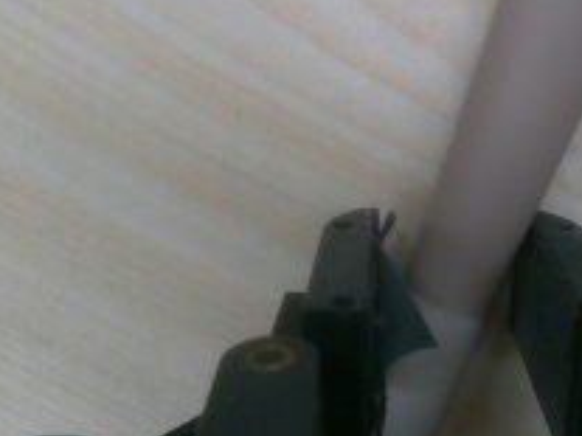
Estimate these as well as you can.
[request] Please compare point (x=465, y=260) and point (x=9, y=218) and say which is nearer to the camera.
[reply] point (x=465, y=260)
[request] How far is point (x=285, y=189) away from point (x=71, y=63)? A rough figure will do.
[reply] ~2 inches
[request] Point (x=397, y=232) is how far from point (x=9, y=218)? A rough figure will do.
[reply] ~3 inches
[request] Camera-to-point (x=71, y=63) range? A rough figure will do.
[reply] ~5 inches
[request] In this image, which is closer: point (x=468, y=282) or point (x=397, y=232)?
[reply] point (x=468, y=282)
